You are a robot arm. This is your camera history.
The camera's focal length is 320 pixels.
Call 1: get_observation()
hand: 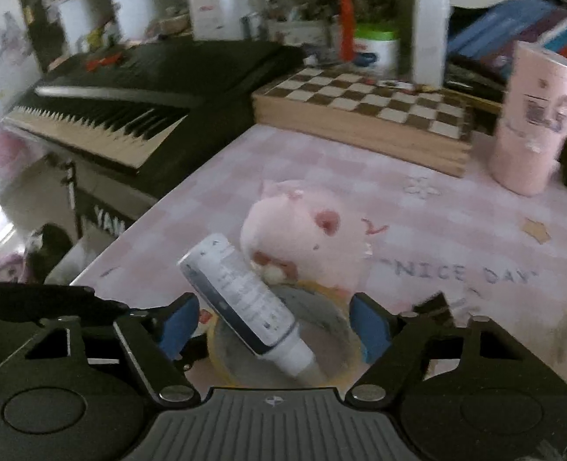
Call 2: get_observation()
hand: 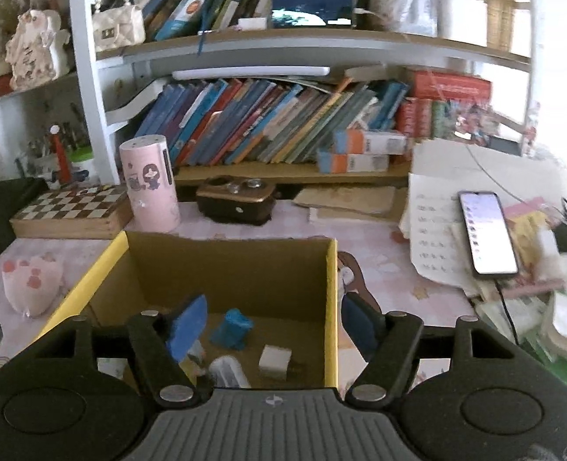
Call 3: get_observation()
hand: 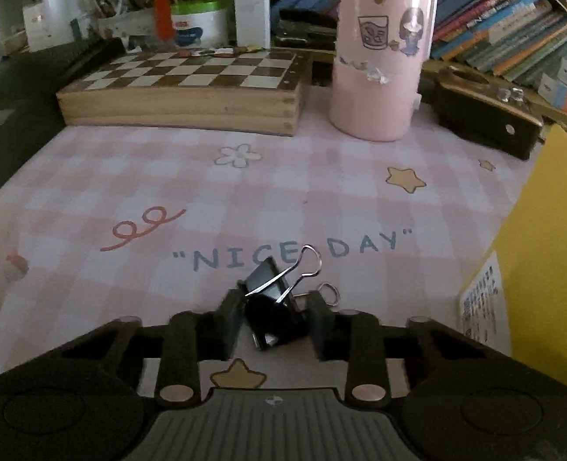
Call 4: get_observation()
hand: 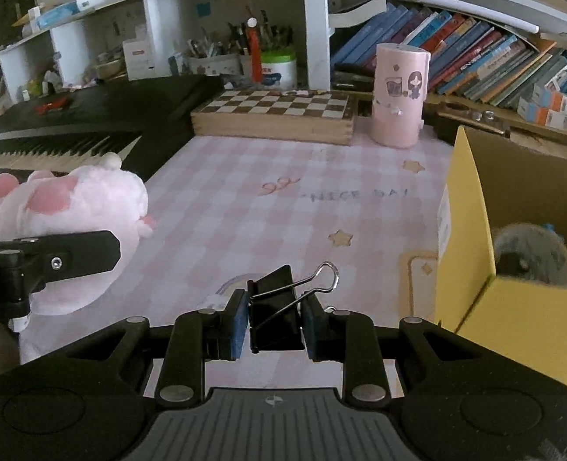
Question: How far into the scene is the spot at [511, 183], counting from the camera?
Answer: Around 0.304 metres.

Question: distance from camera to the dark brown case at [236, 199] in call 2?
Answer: The camera is 0.550 metres from the dark brown case at [236, 199] in call 2.

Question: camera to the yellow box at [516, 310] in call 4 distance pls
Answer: Maybe 0.155 metres.

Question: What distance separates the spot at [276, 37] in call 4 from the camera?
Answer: I'd estimate 0.733 metres.

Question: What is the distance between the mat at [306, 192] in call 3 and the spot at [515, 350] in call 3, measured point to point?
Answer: Around 0.176 metres.

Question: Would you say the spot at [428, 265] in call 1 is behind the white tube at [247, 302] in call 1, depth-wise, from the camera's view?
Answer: yes

